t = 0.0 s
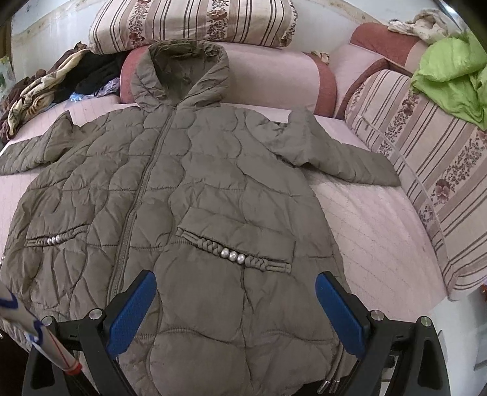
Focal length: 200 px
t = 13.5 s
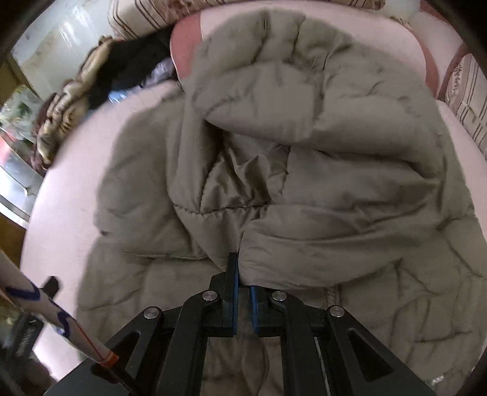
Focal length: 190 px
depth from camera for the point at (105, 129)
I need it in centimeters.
Relative to the camera, the point at (105, 129) sits at a depth of 34.8 cm.
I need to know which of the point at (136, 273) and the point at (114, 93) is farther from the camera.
Measured from the camera, the farther of the point at (136, 273) and the point at (114, 93) is the point at (114, 93).
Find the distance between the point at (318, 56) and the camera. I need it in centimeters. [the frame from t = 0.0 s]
The range from the camera to the point at (318, 56) is 72.5 cm.
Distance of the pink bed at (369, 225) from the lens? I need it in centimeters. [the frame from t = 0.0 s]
The camera sees the pink bed at (369, 225) at a depth of 32.9 cm.
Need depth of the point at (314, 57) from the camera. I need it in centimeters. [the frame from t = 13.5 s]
Along the camera's viewing axis, the point at (314, 57) is 12.2 cm out.
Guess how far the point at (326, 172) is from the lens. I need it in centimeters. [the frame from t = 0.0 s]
The camera's distance to the point at (326, 172) comes out to 38.7 cm.
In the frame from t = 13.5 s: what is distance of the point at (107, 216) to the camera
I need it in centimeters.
In camera coordinates, the point at (107, 216) has a depth of 16.5 cm.
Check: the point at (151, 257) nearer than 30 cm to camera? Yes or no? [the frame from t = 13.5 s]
yes
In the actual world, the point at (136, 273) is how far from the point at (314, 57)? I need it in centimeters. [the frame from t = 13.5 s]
The point at (314, 57) lies at a distance from the point at (136, 273) of about 26.5 cm.
